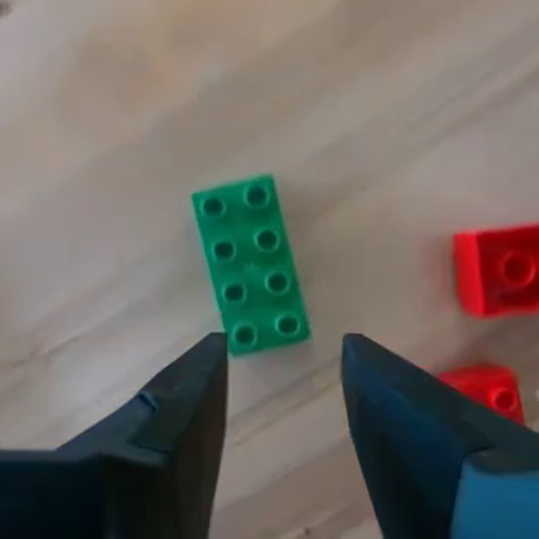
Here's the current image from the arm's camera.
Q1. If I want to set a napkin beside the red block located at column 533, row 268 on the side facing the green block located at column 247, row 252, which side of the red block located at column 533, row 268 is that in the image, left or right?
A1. left

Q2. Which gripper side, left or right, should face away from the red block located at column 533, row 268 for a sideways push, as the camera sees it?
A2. left

